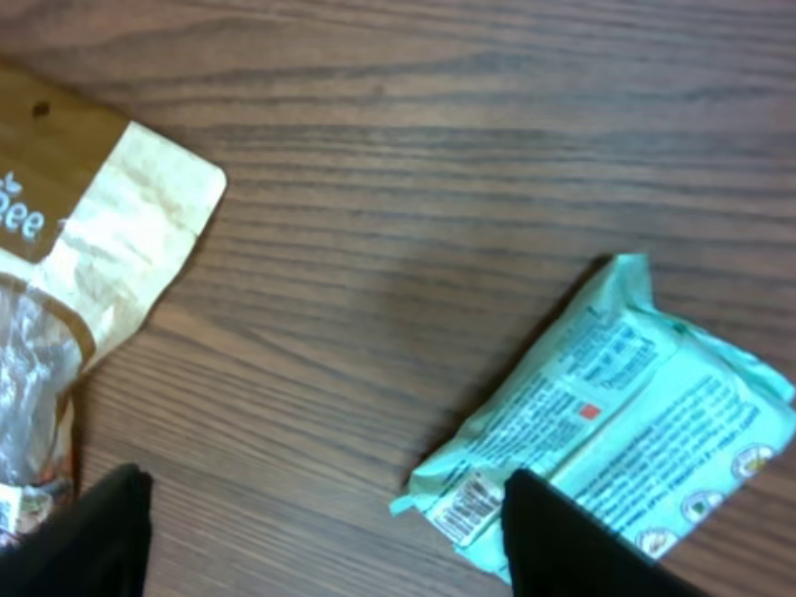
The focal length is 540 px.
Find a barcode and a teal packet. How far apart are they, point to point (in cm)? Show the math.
Barcode: at (472, 508), depth ~ 19.2 cm
Teal packet: at (638, 413), depth ~ 16.3 cm
Offset across the image ~ 5.9 cm
Depth offset = 19.2 - 16.3 = 2.9 cm
Straight-line distance = sqrt(offset across the image**2 + depth offset**2) = sqrt(5.9**2 + 2.9**2) = 6.6 cm
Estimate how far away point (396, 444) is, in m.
0.217
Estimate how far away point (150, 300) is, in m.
0.223
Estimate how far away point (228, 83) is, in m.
0.211
